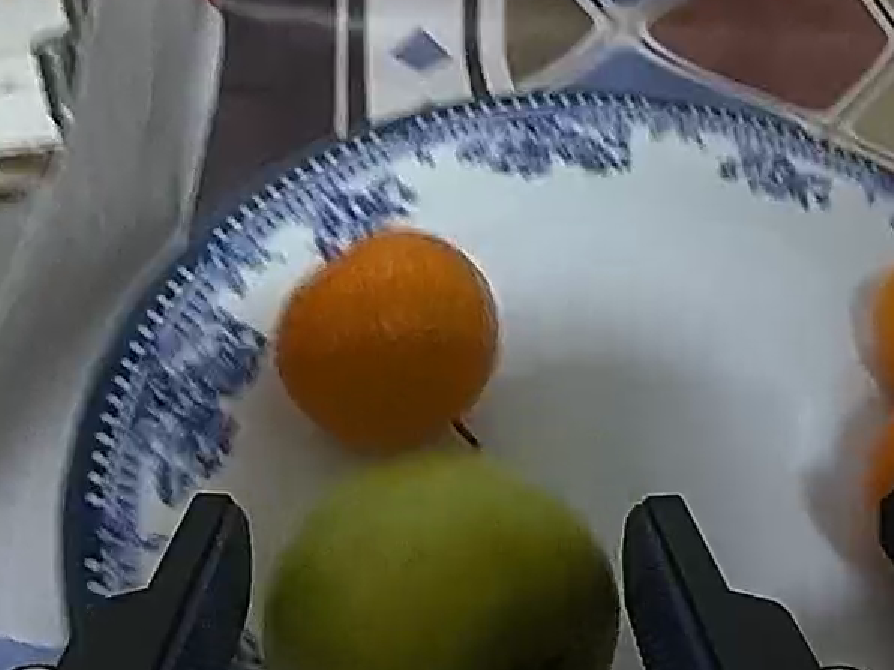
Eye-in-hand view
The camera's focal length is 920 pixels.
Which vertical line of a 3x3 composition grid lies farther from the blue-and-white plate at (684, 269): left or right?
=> Left
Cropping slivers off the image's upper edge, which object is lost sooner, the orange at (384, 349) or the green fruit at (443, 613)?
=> The orange
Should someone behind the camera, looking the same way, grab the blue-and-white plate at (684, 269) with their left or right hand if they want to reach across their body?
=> Left
